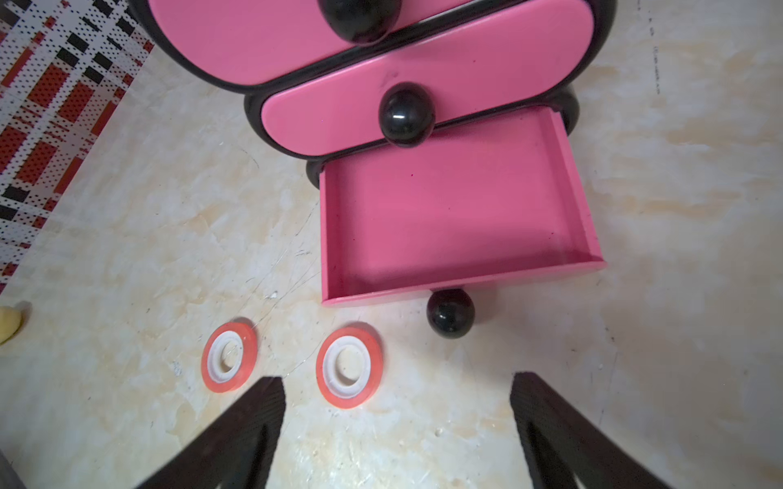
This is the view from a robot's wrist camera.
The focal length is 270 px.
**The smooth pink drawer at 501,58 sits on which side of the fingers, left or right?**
right

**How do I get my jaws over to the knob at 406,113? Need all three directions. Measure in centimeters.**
0.5 cm to the right / 8.0 cm up / 8.8 cm forward

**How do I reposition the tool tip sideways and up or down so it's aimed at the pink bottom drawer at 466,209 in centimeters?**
5.4 cm to the right / 1.4 cm up

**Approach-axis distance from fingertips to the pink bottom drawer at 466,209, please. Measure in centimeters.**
about 13.5 cm

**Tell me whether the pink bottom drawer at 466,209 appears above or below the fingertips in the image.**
above

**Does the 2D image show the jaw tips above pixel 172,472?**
yes

